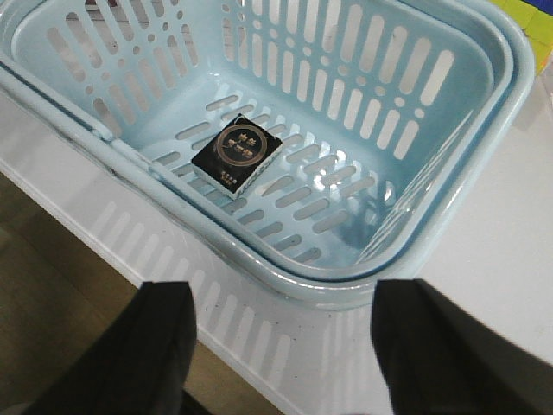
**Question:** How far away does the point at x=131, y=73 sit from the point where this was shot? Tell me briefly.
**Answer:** Looking through the camera, the point at x=131, y=73 is about 15.5 in away.

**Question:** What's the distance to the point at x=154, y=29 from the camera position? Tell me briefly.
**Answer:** Along the camera's viewing axis, the point at x=154, y=29 is 15.3 in out.

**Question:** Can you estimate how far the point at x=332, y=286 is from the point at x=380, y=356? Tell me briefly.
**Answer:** Going straight from the point at x=380, y=356 to the point at x=332, y=286 covers 3.5 in.

